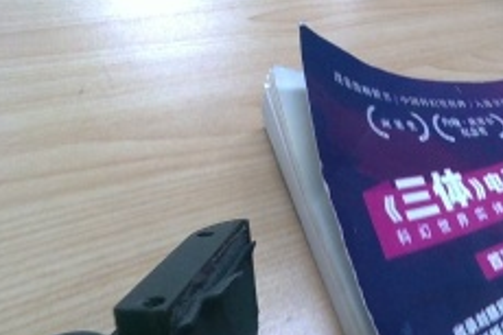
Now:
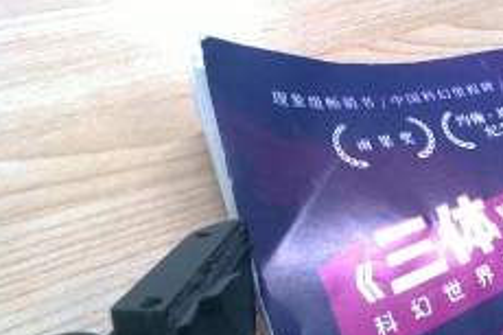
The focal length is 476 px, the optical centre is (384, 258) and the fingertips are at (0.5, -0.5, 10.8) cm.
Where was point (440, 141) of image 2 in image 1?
[432, 133]
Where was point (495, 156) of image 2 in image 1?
[468, 148]
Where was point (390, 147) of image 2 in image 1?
[401, 130]
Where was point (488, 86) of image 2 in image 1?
[462, 103]
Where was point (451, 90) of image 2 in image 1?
[438, 102]
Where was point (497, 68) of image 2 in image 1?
[468, 93]
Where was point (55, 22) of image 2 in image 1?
[152, 52]
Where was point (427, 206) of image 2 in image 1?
[426, 171]
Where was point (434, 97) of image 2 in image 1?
[427, 103]
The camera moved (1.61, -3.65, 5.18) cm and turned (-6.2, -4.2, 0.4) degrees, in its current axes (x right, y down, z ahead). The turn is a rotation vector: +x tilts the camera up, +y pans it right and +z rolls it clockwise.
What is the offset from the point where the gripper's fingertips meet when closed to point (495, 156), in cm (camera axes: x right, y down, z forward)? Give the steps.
In image 1: (468, 148)
Lens distortion: small
Without the rotation = (468, 148) rotated by (6.2, 4.2, -0.4) degrees = (507, 89)
Parallax in y = 89 - 156 = -67 px
Pixels from centre = 89 - 258 = -169 px
Depth = (focal length × move down - pixels from centre × move ahead) / parallax = (476 × (-3.65) - (-169) × 5.18) / (-67) = (-1737.4 - (-875.42)) / (-67) = -861.98 / (-67) = 12.9 cm
Right of the camera = (x - centre x) × depth / focal length = (495 - 384) × 12.9 / 476 = 3.0 cm
Down from the camera = (y - centre y) × depth / focal length = (156 - 258) × 12.9 / 476 = -2.8 cm
From the fingertips = (right, down, depth) - fingertips = (3.0, -2.8, 12.9) - (0.5, -0.5, 10.8) = (2.5, -2.3, 2.1) cm
If I closed now, would that point be between the fingertips? no
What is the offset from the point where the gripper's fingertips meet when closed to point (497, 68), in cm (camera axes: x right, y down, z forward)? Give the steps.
In image 1: (468, 93)
Lens distortion: small
Without the rotation = (468, 93) rotated by (6.2, 4.2, -0.4) degrees = (508, 29)
Parallax in y = 29 - 68 = -39 px
Pixels from centre = 29 - 258 = -229 px
Depth = (focal length × move down - pixels from centre × move ahead) / parallax = (476 × (-3.65) - (-229) × 5.18) / (-39) = (-1737.4 - (-1186.22)) / (-39) = -551.18 / (-39) = 14.1 cm
Right of the camera = (x - centre x) × depth / focal length = (497 - 384) × 14.1 / 476 = 3.3 cm
Down from the camera = (y - centre y) × depth / focal length = (68 - 258) × 14.1 / 476 = -5.6 cm
From the fingertips = (right, down, depth) - fingertips = (3.3, -5.6, 14.1) - (0.5, -0.5, 10.8) = (2.8, -5.1, 3.3) cm
If I closed now, would that point be between the fingertips? no
